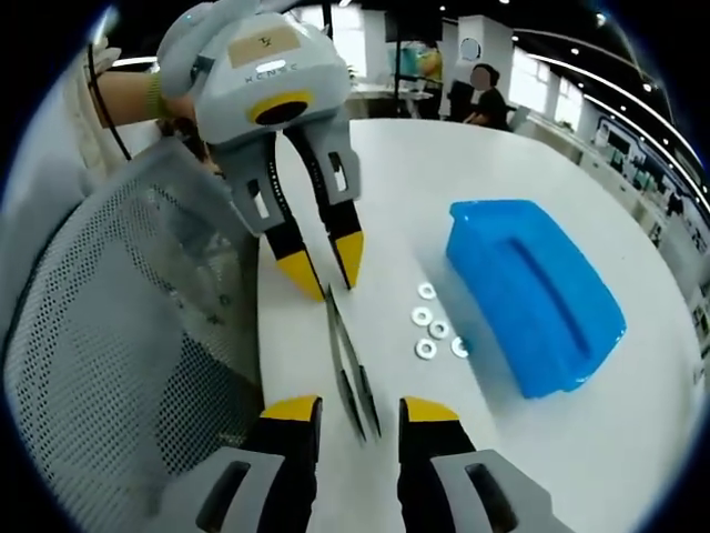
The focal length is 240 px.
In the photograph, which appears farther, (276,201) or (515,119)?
(515,119)

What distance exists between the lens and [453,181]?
31.4 cm

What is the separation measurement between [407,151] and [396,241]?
274 millimetres

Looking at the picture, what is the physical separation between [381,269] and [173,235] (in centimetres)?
19.9

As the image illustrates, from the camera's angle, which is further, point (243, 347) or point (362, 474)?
point (243, 347)

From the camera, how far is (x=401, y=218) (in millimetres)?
251

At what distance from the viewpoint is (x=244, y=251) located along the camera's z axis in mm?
231

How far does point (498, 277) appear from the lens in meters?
0.142

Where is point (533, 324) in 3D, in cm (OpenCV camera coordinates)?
(10.8, 2.5, 11.5)

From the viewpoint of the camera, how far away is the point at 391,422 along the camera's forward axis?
0.127 metres

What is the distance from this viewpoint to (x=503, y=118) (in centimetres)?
128.3

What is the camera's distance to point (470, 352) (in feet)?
0.504

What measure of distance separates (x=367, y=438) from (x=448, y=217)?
24.0cm

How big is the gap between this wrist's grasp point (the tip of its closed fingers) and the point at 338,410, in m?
0.025

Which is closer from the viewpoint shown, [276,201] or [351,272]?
[276,201]

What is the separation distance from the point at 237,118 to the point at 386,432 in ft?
0.585

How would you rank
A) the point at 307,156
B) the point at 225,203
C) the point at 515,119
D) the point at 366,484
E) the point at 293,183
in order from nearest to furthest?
1. the point at 366,484
2. the point at 307,156
3. the point at 225,203
4. the point at 293,183
5. the point at 515,119

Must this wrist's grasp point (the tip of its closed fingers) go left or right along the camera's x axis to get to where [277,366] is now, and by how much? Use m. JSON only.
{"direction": "left", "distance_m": 0.061}

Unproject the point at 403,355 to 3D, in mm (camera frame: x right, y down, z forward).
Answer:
(31, 49, 156)

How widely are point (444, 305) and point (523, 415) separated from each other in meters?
0.110

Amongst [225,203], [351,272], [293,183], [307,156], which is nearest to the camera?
[307,156]

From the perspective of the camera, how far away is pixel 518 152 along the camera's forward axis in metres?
0.478

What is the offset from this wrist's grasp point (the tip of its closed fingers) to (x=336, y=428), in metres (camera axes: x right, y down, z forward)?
(-0.018, 0.027, 0.000)

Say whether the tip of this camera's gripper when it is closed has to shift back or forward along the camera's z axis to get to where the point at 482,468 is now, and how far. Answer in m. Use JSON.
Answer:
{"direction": "back", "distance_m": 0.082}

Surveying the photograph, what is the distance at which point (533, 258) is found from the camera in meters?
0.203

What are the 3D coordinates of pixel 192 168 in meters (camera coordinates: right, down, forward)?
(-0.172, -0.120, 0.175)

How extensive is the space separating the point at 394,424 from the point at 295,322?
0.102m
